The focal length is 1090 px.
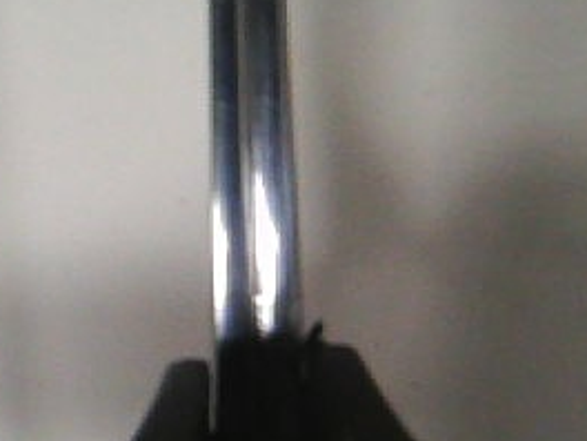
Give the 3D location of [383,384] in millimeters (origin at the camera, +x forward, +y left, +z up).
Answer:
(147, -12, -21)

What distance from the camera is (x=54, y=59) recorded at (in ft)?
0.492

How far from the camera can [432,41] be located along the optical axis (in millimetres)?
143

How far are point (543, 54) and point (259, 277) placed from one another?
0.049m

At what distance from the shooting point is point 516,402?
145mm

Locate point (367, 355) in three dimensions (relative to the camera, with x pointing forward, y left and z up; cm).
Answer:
(14.7, -1.0, -1.8)

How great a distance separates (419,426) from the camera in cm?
14.7

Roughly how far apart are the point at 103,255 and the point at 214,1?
0.048m

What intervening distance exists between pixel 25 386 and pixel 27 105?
0.039 metres

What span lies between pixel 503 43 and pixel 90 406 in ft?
0.244

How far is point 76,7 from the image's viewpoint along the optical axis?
0.149 m

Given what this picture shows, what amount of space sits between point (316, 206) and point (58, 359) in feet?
0.138

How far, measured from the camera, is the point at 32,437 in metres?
0.155

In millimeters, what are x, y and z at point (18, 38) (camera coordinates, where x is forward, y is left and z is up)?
(151, 38, 25)

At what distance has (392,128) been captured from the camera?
0.474 feet

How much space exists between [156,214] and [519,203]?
0.158ft

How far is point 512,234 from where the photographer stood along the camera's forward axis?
143 millimetres

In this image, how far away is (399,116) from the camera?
144 millimetres
